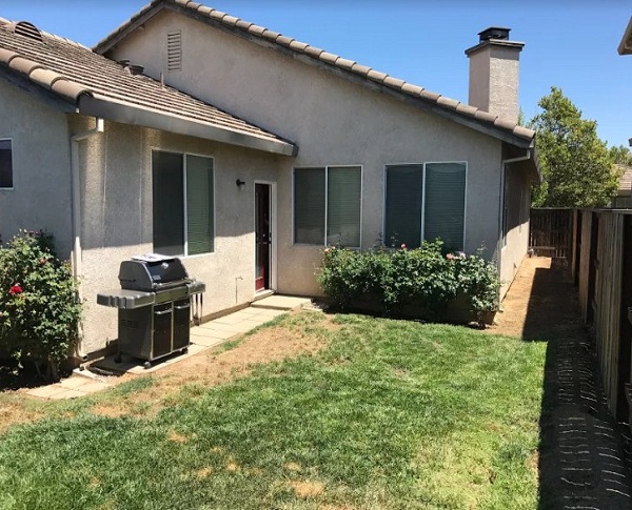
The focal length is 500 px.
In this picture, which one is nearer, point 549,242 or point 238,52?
point 238,52

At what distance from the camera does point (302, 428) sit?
4.52 metres

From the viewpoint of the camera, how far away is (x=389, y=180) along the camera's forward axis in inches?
390

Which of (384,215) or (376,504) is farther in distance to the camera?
(384,215)

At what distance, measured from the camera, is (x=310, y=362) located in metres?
6.58

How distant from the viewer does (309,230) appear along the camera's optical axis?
10.8 meters

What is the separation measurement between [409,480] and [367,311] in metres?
6.29

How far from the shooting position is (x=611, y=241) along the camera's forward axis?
5359 mm

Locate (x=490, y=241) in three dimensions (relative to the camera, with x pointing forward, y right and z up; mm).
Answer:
(9188, 3199, 251)

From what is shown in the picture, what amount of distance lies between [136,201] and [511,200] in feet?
29.5

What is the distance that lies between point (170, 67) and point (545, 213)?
58.1ft

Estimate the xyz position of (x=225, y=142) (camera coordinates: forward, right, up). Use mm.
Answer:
(8523, -1533, 1918)

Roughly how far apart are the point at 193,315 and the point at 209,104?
5200 millimetres

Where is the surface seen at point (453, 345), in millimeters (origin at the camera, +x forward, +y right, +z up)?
(7473, 2051, -1352)

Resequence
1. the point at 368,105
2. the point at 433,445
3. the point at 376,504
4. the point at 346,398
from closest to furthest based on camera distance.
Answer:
the point at 376,504
the point at 433,445
the point at 346,398
the point at 368,105

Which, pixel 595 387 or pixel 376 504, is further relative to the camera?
pixel 595 387

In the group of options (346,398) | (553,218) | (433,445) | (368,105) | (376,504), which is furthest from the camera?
(553,218)

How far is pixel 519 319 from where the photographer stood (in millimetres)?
9516

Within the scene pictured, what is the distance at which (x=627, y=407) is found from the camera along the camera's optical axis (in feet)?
15.1

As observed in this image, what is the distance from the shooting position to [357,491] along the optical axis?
3.52 metres

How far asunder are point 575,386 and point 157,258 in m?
5.38

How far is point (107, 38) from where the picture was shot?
12031mm

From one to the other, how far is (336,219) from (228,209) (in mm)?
2386
